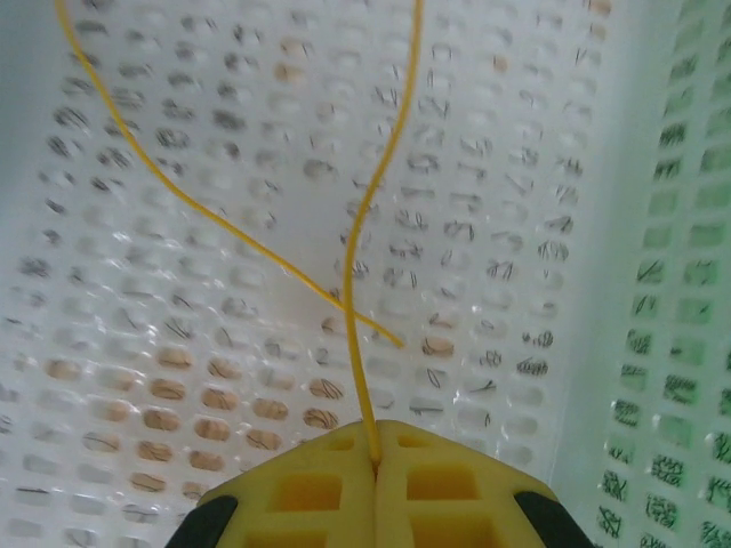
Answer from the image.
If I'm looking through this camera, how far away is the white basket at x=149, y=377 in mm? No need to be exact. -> Close to 135 mm.
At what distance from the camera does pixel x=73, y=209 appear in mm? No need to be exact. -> Depth: 136 mm.
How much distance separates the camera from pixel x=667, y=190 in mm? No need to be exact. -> It's 130 mm away.
